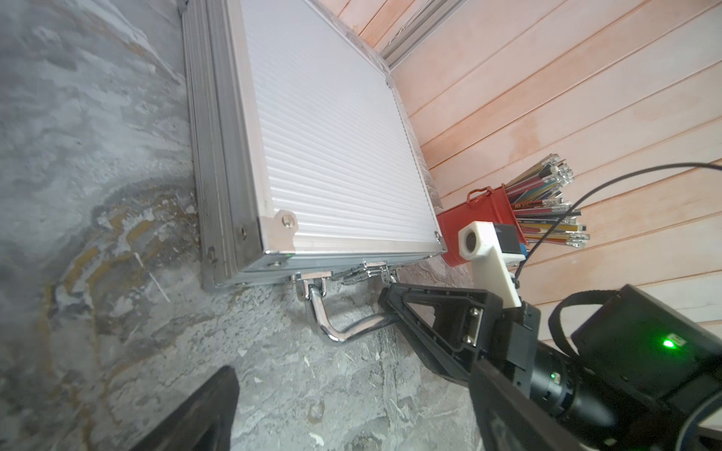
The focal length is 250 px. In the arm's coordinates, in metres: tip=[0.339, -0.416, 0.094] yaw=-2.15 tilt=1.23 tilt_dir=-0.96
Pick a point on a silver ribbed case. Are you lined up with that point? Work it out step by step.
Silver ribbed case: pixel (312, 188)
Spot straight below the gripper: (253, 387)
Offset right in the image ≈ -0.021 m, ignoring height (the point only appears right of the landing spot because of the viewpoint)
Offset up in the image ≈ 0.083 m
Image right, in the arm's axes = (cos(yaw), sin(yaw)) = (cos(-2.15), sin(-2.15)) = (-0.547, -0.837)
Image up, in the arm's axes = (-sin(yaw), cos(yaw)) = (0.837, -0.547)
Move = offset right × image right + offset up × image up = -0.021 × (-0.547, -0.837) + 0.083 × (0.837, -0.547) = (0.081, -0.028) m
Target = tip + move = (0.339, -0.416) + (0.081, -0.028) = (0.420, -0.444) m
Distance to move = √(0.081² + (-0.028)²) = 0.086 m
Lined up (within 0.02 m)? 0.086 ≥ 0.02, so no
